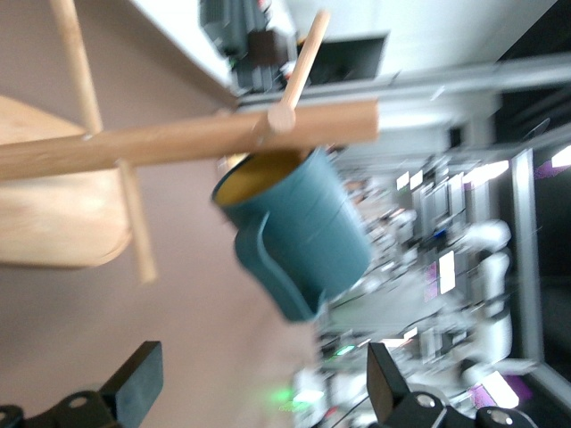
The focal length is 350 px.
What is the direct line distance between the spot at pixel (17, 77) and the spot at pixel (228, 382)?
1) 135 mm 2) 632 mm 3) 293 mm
2)
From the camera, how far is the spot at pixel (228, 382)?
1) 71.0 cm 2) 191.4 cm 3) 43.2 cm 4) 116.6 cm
1)
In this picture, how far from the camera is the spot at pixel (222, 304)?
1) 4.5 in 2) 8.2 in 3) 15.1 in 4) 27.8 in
4)
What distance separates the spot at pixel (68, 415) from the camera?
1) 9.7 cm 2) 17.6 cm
1)
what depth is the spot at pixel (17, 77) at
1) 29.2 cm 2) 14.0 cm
1)
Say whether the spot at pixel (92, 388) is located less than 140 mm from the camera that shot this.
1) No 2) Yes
1)
